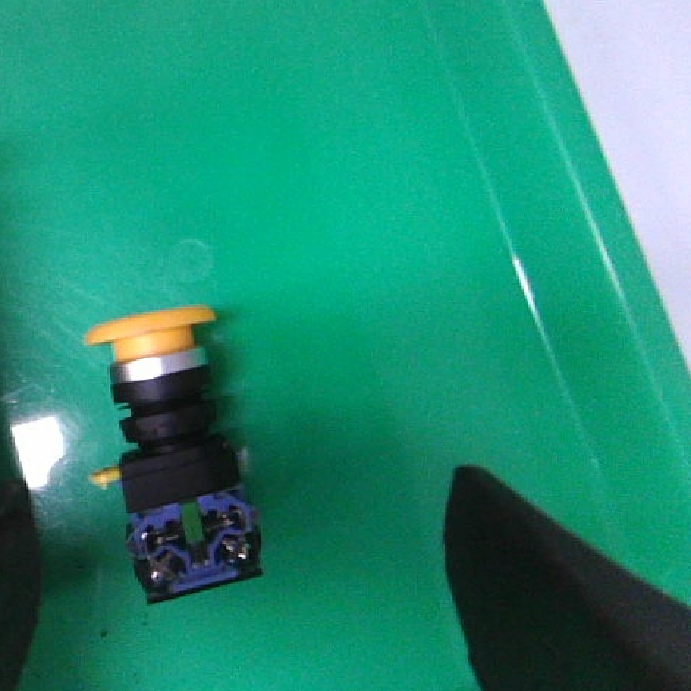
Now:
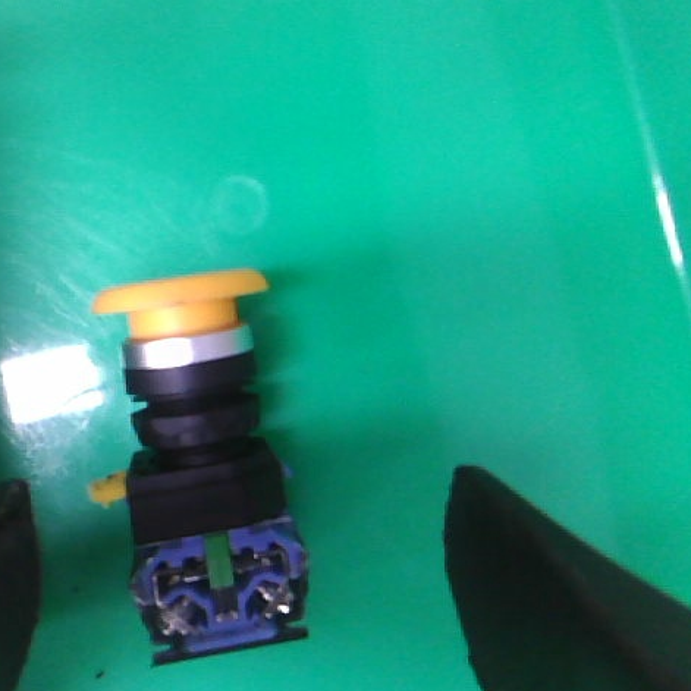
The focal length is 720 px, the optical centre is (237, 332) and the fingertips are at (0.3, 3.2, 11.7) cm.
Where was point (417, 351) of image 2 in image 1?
[334, 366]
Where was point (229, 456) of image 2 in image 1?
[195, 443]
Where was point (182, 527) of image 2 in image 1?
[163, 497]
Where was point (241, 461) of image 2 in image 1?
[204, 446]
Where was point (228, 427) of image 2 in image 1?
[192, 422]
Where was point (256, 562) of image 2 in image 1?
[219, 521]
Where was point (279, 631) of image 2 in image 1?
[240, 572]
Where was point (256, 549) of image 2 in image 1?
[219, 511]
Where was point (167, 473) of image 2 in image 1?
[149, 458]
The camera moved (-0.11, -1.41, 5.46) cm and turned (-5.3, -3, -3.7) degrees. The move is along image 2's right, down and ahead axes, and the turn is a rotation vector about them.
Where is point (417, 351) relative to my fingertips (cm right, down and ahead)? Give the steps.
Match in image 1: (334, 366)
Lens distortion: small
With the camera's turn undone = (334, 366) rotated by (5.3, 3, 3.7) degrees = (372, 307)
Parallax in x = 372 - 417 = -45 px
Pixels from centre = 372 - 237 = 135 px
Depth = (focal length * move right - pixels from centre * move ahead) / parallax = (720 * (-0.11) - 135 * 5.46) / (-45) = (-79.2 - 737.1) / (-45) = -816.3 / (-45) = 18.1 cm
Right of the camera = (x - centre x) * depth / focal length = (417 - 237) * 18.1 / 720 = 4.5 cm
Down from the camera = (y - centre y) * depth / focal length = (351 - 332) * 18.1 / 720 = 0.5 cm
Offset = (right, down, depth) - fingertips = (4.5, 0.5, 18.1) - (0.3, 3.2, 11.7) = (4.2, -2.7, 6.4) cm
Between the fingers? no
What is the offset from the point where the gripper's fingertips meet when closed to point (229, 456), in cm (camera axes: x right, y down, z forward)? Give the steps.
Match in image 1: (195, 443)
Lens distortion: small
With the camera's turn undone = (195, 443) rotated by (5.3, 3, 3.7) degrees = (228, 374)
Parallax in y = 374 - 456 = -82 px
Pixels from centre = 374 - 332 = 42 px
Depth = (focal length * move down - pixels from centre * move ahead) / parallax = (720 * (-1.41) - 42 * 5.46) / (-82) = (-1015.2 - 229.32) / (-82) = -1244.52 / (-82) = 15.2 cm
Right of the camera = (x - centre x) * depth / focal length = (229 - 237) * 15.2 / 720 = -0.2 cm
Down from the camera = (y - centre y) * depth / focal length = (456 - 332) * 15.2 / 720 = 2.6 cm
Offset = (right, down, depth) - fingertips = (-0.2, 2.6, 15.2) - (0.3, 3.2, 11.7) = (-0.5, -0.6, 3.5) cm
Between the fingers? no
